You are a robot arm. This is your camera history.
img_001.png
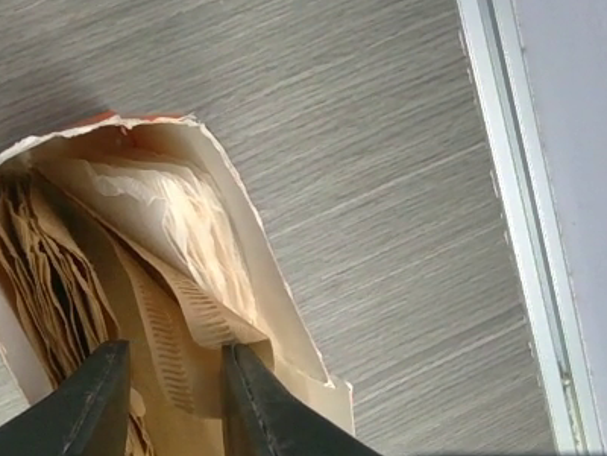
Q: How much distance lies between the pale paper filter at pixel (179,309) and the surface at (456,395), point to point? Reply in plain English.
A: Somewhere around 20.9 cm.
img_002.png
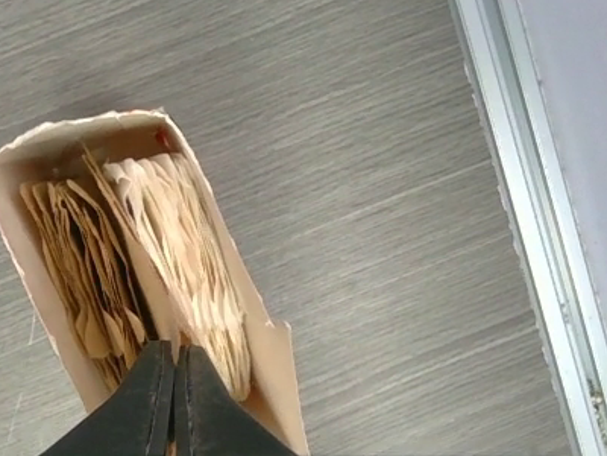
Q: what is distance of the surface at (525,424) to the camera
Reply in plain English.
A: 36.3 cm, roughly.
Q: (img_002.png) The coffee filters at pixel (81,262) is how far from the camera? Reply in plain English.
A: It's roughly 17.4 cm from the lens.
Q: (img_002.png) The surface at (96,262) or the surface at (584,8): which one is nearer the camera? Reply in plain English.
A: The nearer one is the surface at (96,262).
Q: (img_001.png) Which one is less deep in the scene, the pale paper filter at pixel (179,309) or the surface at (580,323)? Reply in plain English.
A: The pale paper filter at pixel (179,309) is the nearer one.
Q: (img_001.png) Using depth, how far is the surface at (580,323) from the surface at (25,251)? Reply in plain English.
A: approx 33.8 cm
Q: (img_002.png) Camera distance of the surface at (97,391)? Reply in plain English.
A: 17.4 cm or so.
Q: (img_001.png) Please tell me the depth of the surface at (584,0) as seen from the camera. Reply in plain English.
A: Its depth is about 31.6 cm.
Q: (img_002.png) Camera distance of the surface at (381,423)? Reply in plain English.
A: 34.3 cm from the camera.
